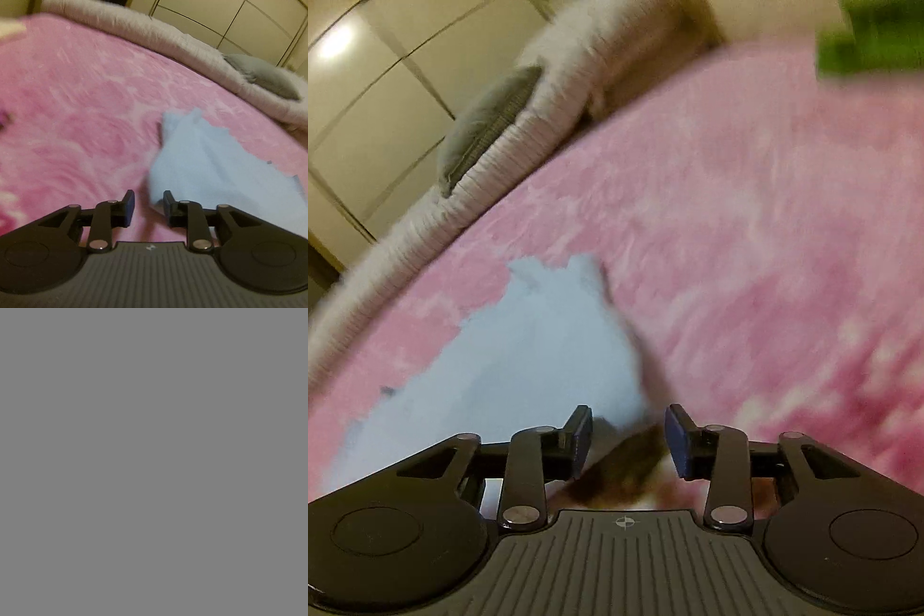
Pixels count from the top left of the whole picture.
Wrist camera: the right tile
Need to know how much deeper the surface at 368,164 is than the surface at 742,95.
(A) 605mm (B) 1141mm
B
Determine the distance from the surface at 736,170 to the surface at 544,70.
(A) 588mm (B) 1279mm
A
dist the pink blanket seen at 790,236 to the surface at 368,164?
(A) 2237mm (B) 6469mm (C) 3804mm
A
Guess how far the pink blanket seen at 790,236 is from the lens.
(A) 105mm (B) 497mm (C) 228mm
C
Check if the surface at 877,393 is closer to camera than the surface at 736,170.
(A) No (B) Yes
B
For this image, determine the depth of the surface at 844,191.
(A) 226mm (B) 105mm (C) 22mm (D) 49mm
A
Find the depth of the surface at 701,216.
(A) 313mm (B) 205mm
A
